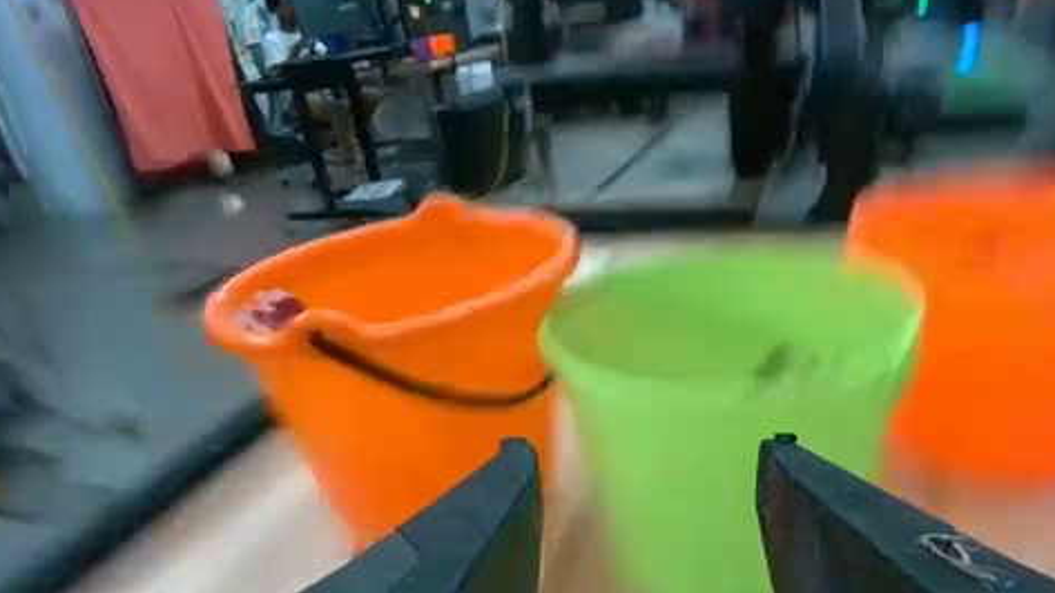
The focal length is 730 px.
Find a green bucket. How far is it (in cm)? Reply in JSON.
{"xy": [717, 348], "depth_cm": 36.8}
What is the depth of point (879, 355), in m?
0.235
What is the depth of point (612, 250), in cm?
73.0
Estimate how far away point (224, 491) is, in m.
0.424
